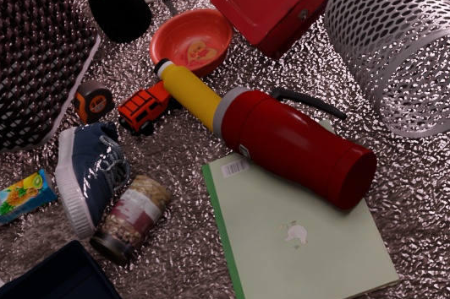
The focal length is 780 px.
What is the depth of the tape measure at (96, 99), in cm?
114.8
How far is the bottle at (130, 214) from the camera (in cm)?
98.1
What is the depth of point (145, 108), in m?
1.085
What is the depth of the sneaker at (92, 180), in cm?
101.3
